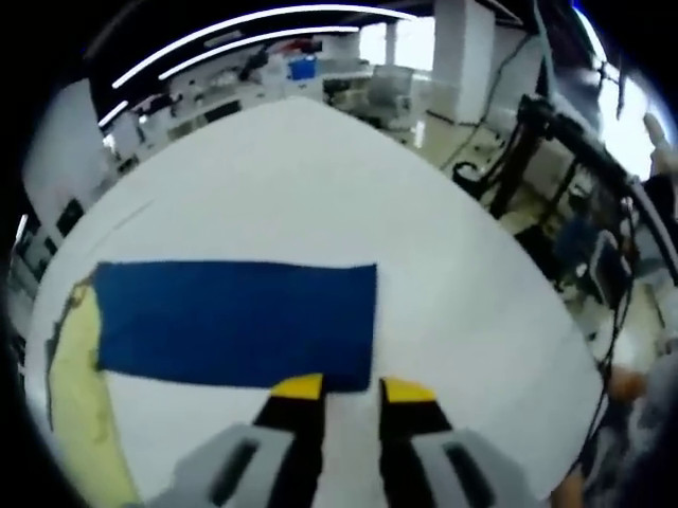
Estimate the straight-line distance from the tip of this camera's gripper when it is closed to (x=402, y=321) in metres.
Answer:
0.038

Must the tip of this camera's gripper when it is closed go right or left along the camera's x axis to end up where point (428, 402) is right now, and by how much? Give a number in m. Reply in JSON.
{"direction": "right", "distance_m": 0.024}

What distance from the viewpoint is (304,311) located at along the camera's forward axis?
0.150m

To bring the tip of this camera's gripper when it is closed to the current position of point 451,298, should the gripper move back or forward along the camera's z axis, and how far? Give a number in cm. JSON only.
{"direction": "forward", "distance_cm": 2.3}

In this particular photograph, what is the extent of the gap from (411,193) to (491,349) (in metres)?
0.178

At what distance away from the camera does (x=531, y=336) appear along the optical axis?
0.125 metres

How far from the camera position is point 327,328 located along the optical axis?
142 millimetres

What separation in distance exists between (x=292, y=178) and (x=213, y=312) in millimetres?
192

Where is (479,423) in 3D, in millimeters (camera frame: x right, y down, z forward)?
(82, 94, 96)

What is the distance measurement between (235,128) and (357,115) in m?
1.620

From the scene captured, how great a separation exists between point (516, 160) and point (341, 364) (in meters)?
0.457

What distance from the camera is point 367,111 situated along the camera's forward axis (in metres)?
1.612

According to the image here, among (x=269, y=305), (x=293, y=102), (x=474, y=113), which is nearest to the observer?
(x=269, y=305)

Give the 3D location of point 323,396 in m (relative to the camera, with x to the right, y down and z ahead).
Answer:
(-0.011, 0.058, 0.093)

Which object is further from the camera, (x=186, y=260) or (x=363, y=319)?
(x=186, y=260)

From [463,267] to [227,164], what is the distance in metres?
0.393

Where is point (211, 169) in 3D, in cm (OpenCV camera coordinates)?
(-25.0, -19.0, 31.8)

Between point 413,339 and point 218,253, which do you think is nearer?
point 413,339

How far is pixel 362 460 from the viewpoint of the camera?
0.092 meters

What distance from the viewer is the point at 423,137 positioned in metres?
2.278

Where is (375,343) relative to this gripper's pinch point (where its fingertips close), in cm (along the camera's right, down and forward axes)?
(0.6, -1.1, 0.8)

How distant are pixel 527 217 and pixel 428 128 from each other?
6.512ft

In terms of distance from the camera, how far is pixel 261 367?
12.7cm

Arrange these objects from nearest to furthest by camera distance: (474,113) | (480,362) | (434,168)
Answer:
(480,362) < (434,168) < (474,113)

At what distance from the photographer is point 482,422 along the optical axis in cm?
9.7

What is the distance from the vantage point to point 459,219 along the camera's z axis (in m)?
0.201
